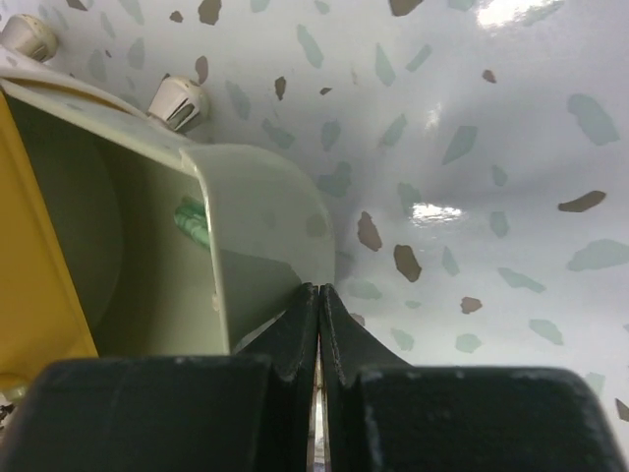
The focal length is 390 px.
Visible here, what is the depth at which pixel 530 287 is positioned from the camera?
15.7 centimetres

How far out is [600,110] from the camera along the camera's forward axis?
117mm

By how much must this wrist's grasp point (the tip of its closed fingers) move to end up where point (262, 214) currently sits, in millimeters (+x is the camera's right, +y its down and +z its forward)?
(-17, -26, -31)

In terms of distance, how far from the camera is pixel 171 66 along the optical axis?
201mm

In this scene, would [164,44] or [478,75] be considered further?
[164,44]

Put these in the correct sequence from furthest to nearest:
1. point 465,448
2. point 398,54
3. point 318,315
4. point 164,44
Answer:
point 164,44
point 398,54
point 318,315
point 465,448

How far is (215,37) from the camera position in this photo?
179 millimetres

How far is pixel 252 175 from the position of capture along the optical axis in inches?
4.44

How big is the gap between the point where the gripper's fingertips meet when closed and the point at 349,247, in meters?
0.053

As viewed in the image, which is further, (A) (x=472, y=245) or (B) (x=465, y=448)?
(A) (x=472, y=245)

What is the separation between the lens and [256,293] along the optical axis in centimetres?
12.1

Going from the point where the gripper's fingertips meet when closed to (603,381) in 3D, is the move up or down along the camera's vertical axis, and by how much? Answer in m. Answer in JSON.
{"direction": "down", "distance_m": 0.040}

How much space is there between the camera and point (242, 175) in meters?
0.109

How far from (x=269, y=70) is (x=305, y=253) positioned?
0.087 metres

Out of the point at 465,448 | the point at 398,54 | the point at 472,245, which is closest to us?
the point at 465,448

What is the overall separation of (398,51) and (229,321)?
4.35 inches

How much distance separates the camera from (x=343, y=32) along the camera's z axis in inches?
5.78

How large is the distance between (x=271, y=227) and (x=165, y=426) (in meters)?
0.094

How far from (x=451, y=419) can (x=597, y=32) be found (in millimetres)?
127

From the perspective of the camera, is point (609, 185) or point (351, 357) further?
point (609, 185)

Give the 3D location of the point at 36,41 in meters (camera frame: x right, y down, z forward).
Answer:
(-0.173, -0.122, 0.232)

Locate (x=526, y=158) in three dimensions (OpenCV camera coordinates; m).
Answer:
(0.072, -0.029, 0.135)

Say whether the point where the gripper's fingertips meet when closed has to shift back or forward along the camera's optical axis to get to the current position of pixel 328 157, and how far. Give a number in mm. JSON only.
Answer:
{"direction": "forward", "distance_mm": 29}

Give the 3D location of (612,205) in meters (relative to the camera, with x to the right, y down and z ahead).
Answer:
(0.097, -0.012, 0.128)

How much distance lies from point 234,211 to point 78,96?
0.074 meters

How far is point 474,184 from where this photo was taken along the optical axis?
0.149m

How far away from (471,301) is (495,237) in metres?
0.036
